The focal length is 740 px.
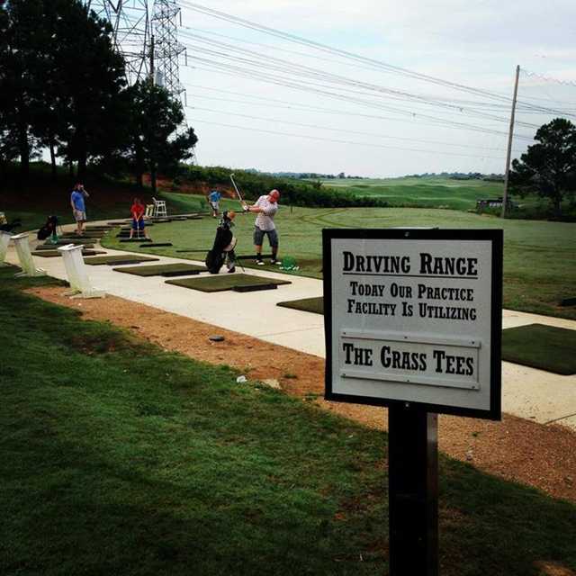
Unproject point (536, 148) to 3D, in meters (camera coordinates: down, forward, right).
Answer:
(-6.14, 32.62, 10.99)

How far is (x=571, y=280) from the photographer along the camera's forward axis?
1392 cm

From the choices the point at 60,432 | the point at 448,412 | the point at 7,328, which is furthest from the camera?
the point at 7,328

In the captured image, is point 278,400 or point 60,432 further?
point 278,400

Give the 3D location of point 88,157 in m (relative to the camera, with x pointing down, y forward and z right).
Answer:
(-8.21, 46.59, -12.58)

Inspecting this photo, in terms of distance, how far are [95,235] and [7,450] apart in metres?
23.5

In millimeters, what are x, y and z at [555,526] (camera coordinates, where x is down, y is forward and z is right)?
(1139, 3533, 1281)

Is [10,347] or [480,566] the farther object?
[10,347]

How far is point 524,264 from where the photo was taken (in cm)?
1697

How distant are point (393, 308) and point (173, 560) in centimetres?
151

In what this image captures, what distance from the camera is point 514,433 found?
16.5 feet

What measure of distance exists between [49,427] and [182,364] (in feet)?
7.25

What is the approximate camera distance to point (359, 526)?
347 cm

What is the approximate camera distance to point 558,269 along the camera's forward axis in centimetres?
1598

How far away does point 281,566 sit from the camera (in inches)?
121

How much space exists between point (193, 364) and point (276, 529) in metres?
3.50

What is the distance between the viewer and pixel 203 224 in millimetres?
33125

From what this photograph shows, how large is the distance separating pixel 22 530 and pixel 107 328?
526 cm

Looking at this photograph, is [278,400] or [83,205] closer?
[278,400]

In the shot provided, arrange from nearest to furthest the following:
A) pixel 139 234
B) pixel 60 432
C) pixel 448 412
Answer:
pixel 448 412 < pixel 60 432 < pixel 139 234

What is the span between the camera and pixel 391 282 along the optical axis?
239cm

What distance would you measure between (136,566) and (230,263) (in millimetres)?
11580

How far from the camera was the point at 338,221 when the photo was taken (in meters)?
33.2
